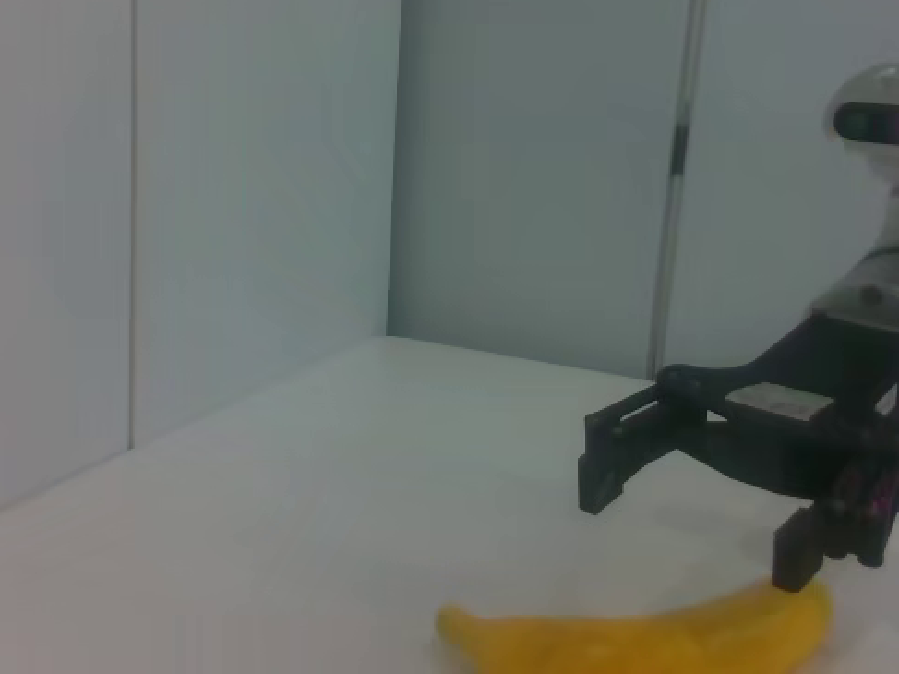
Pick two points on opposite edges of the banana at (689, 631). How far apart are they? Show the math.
Real size ≈ 17.3 cm
Opposite edges: (442, 640), (828, 627)
Size in the image = √((828 - 442)² + (640 - 627)²) = 386 px
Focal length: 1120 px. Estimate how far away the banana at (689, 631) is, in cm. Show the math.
Distance = focal length × real size / size in the image = 1120 × 17.3 / 386 = 50.2 cm
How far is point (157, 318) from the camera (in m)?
0.730
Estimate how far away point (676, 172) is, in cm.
91.2
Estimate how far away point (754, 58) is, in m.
0.875
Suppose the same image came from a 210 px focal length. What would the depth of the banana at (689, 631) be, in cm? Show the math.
Distance = focal length × real size / size in the image = 210 × 17.3 / 386 = 9.4 cm
